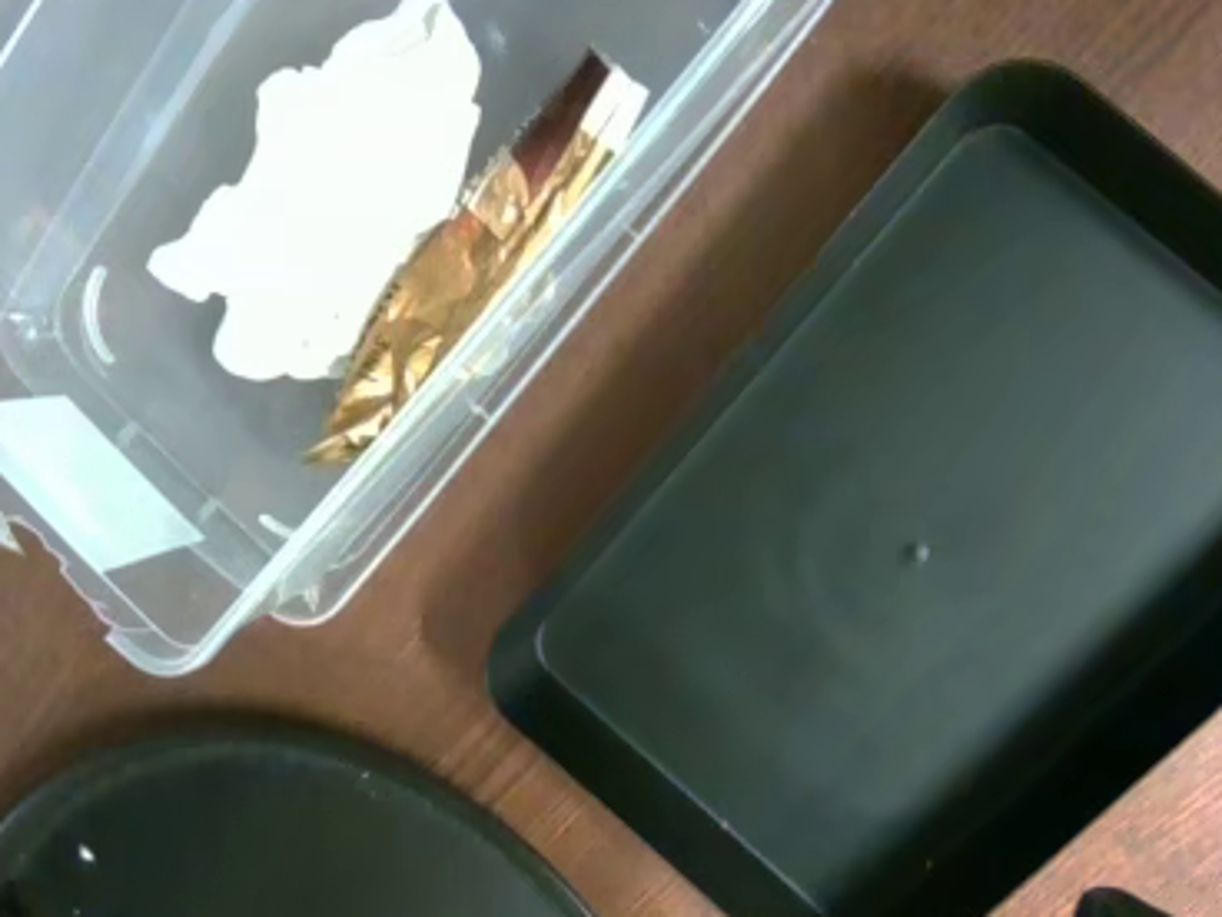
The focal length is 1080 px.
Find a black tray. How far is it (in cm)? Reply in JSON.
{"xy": [1064, 450], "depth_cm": 36.4}
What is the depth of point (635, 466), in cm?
40.5
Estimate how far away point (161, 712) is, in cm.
47.4
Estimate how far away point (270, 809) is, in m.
0.464
